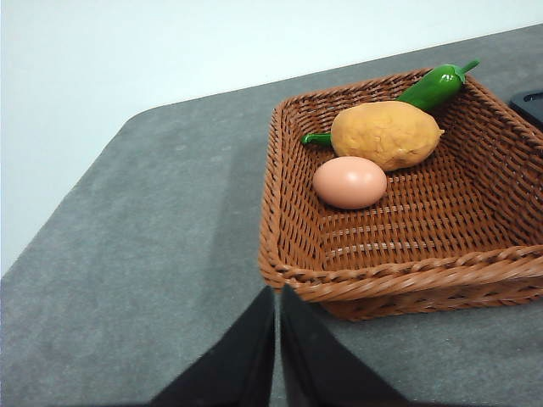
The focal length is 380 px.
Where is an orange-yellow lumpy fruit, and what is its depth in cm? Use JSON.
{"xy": [386, 133], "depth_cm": 32.1}
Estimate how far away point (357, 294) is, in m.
0.189
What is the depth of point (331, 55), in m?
0.681
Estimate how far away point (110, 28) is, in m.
0.645
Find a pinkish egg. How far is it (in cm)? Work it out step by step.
Position in the image: (349, 182)
Edge pixels: (313, 182), (387, 182)
Size in pixels = 387 - 313 = 74 px
Actual size ≈ 5.9 cm
Distance from the camera = focal length × actual size / size in pixels = 380 × 5.9 / 74 = 30.3 cm
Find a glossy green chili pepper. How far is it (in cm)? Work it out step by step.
Position in the image: (437, 86)
Edge pixels: (430, 70), (450, 97)
Size in pixels = √((450 - 430)² + (97 - 70)²) = 34 px
Actual size ≈ 3.2 cm
Distance from the camera = focal length × actual size / size in pixels = 380 × 3.2 / 34 = 35.8 cm
